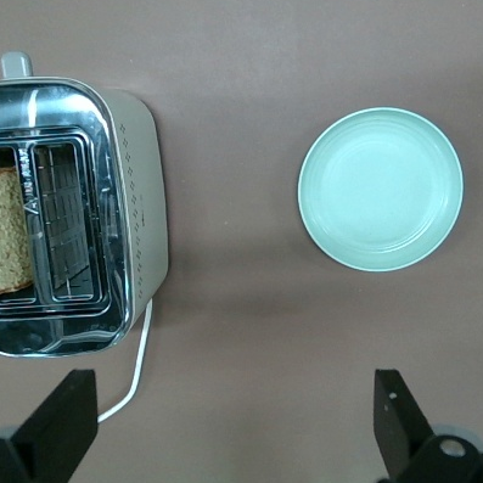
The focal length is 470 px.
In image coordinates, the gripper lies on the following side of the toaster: right.
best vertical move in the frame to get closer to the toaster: up
